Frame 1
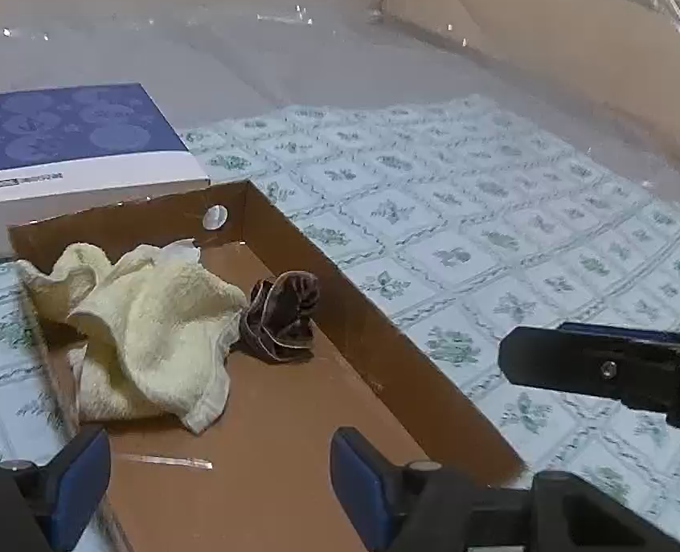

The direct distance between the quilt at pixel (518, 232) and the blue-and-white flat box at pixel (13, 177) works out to 55 cm.
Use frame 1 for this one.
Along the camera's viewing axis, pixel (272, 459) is 37 cm out.
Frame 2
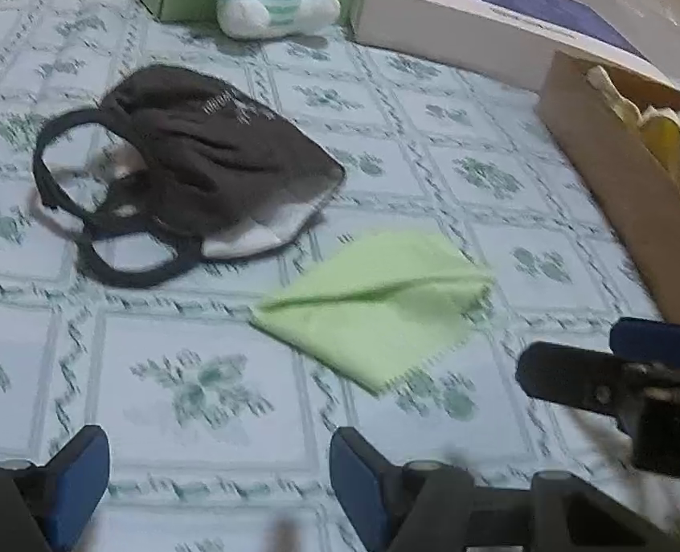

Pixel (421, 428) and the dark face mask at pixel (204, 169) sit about 15 cm from each other.
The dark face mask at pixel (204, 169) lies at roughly 27 cm from the camera.
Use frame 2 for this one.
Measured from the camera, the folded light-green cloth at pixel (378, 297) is 28 cm away.
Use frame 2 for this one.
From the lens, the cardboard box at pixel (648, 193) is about 37 cm away.
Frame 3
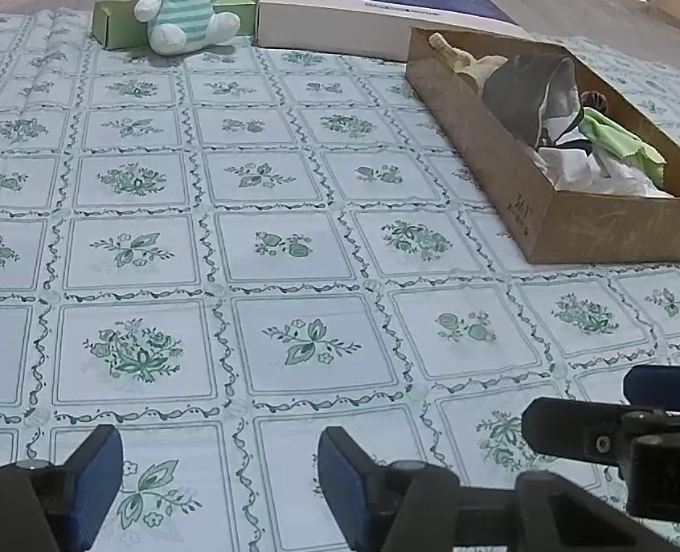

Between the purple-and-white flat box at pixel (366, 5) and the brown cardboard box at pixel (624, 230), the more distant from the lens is the purple-and-white flat box.
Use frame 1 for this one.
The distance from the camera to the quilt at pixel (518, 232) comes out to 70 cm.
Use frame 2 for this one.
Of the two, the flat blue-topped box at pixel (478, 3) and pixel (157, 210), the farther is the flat blue-topped box at pixel (478, 3).
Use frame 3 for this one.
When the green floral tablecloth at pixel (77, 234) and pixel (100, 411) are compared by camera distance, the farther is the green floral tablecloth at pixel (77, 234).
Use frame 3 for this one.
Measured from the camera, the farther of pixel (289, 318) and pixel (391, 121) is pixel (391, 121).
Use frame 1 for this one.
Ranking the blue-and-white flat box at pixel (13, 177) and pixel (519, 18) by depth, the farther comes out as pixel (519, 18).
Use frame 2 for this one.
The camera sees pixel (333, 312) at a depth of 27 cm.
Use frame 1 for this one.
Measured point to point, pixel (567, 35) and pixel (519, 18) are 15 cm apart.
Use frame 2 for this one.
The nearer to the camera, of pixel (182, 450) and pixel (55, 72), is pixel (182, 450).
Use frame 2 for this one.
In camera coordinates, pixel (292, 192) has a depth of 29 cm.
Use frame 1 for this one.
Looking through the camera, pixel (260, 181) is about 66 cm away.
